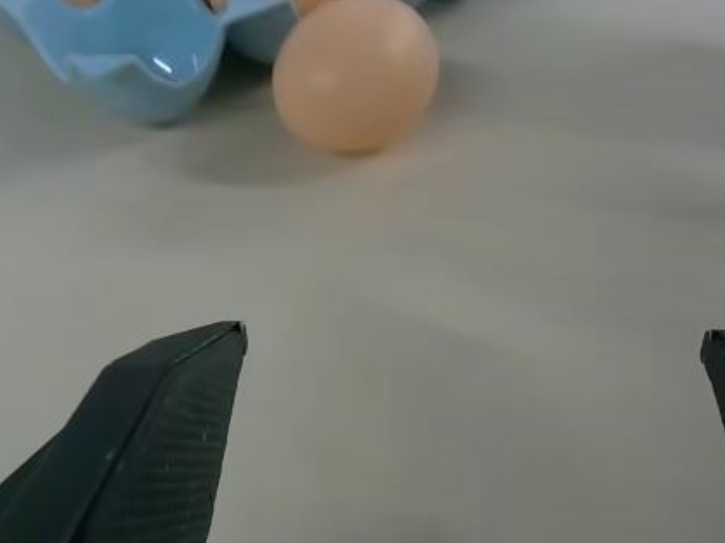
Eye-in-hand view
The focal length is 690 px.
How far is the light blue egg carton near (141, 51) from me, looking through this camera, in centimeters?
Depth: 18.8 centimeters.
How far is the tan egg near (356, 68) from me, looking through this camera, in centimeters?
Depth: 17.1 centimeters.
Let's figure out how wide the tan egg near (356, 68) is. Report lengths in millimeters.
Maybe 39 millimeters.
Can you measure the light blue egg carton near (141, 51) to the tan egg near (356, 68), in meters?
Just about 0.065 meters.
